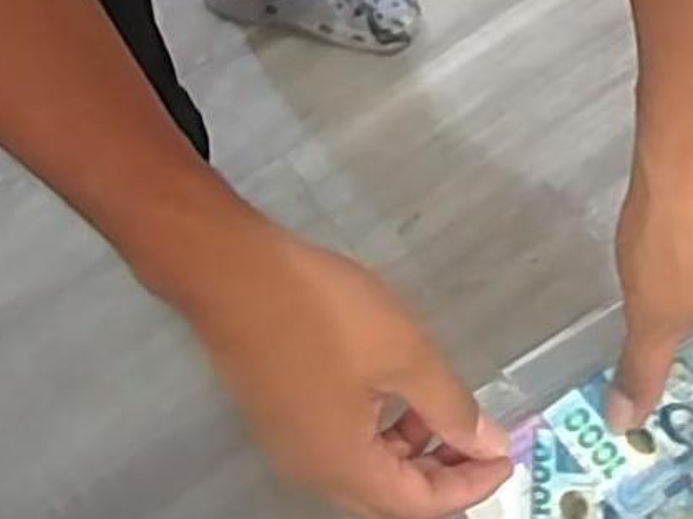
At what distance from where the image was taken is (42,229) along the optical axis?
3.598 feet

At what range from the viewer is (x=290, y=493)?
1021 millimetres

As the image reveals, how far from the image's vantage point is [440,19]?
4.104ft

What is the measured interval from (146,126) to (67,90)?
31 millimetres

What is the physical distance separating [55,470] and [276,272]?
757mm

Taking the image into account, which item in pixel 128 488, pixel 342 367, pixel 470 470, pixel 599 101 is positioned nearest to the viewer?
pixel 342 367

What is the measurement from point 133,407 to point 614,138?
666mm

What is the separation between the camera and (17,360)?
3.476ft

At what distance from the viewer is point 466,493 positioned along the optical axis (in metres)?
0.390

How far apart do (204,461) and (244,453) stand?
4.2 cm

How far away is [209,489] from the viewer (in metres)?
1.014

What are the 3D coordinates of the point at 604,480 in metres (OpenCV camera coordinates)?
(0.120, 0.103, 0.459)

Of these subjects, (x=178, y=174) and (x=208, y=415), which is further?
(x=208, y=415)

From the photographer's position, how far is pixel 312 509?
1.017 m

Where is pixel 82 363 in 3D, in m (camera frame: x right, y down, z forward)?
(-0.285, 0.112, 1.055)

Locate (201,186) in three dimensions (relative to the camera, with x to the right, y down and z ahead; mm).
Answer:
(-53, -27, 358)

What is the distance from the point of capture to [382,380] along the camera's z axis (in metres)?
0.360

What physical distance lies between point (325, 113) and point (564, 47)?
33.5cm

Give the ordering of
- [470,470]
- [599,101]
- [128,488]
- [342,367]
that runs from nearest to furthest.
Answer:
1. [342,367]
2. [470,470]
3. [128,488]
4. [599,101]

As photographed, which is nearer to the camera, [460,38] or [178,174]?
[178,174]

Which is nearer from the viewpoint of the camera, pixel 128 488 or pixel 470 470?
pixel 470 470

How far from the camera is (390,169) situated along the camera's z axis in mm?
1167

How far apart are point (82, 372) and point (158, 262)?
2.426 feet
